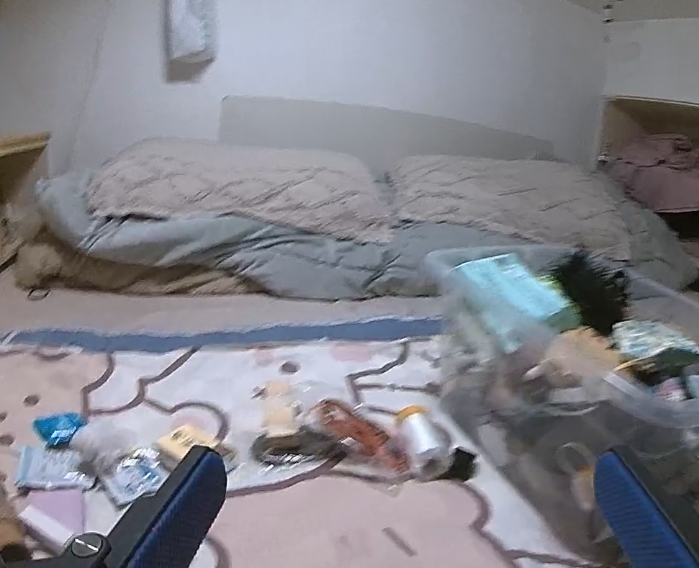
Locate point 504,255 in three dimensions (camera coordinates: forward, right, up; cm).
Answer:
(51.6, 18.7, 3.6)

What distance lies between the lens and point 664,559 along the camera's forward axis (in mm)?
57

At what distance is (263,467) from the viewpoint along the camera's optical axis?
0.417 metres

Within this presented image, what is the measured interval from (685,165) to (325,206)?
3.977 feet

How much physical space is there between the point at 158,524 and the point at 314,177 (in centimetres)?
91.4

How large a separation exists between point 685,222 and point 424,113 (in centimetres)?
98.5

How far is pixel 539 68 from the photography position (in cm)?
134.3

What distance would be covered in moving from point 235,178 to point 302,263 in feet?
0.813

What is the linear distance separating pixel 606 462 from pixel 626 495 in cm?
1.3

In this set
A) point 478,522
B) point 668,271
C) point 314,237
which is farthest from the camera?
point 668,271

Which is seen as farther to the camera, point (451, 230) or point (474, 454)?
point (451, 230)

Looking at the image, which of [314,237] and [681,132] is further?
[681,132]

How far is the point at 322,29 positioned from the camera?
116.2 cm

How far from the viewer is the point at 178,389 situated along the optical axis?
1.743 ft

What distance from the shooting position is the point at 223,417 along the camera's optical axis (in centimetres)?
48.6

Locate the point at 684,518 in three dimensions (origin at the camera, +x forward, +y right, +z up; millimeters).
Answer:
(59, 65, -45)

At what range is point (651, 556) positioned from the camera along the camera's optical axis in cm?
6.1

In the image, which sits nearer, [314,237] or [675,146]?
[314,237]

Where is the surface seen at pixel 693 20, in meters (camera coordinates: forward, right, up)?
(0.945, 1.091, 0.937)

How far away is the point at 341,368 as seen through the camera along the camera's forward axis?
59.7cm

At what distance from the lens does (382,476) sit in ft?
1.354

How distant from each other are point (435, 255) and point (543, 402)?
8.88 inches

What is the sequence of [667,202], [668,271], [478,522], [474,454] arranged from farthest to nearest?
[667,202] > [668,271] > [474,454] > [478,522]
